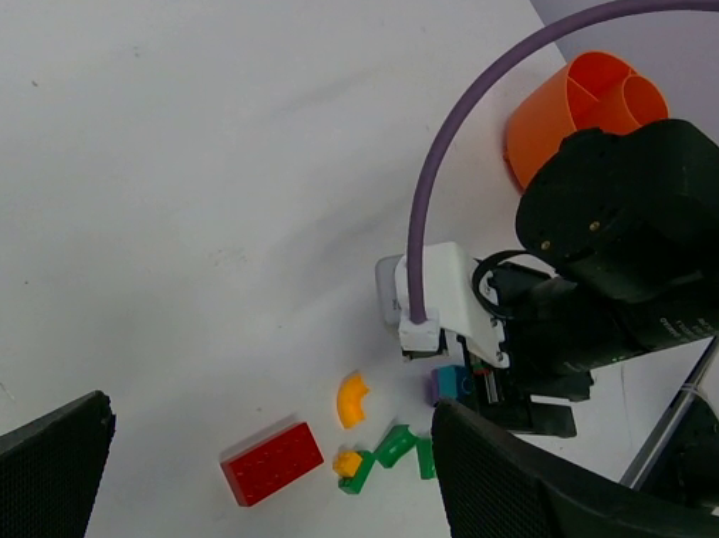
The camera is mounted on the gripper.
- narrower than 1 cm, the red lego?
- No.
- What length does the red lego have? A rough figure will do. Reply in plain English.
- around 7 cm
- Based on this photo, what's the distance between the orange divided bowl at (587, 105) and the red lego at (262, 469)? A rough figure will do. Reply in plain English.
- It comes to 46 cm.
